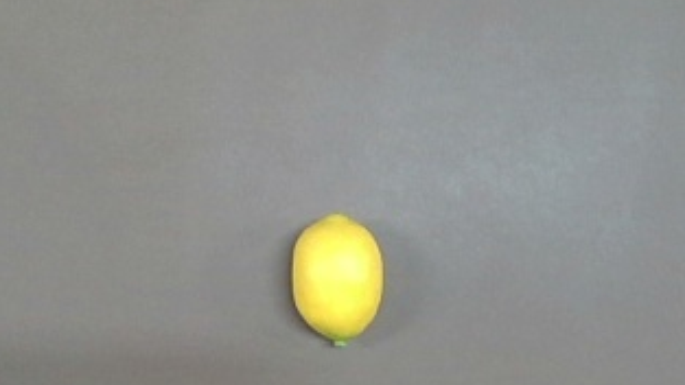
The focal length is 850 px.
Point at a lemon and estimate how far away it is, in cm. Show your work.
Location: (335, 250)
Edges: (337, 213), (337, 344)
Size in pixels = 344 − 213 = 131 px
Actual size ≈ 9.0 cm
Depth = focal length × actual size ÷ size in pixels = 850 × 9.0 ÷ 131 = 58.4 cm
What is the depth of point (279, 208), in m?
0.616
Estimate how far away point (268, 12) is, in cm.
60.0
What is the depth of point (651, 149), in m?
0.605
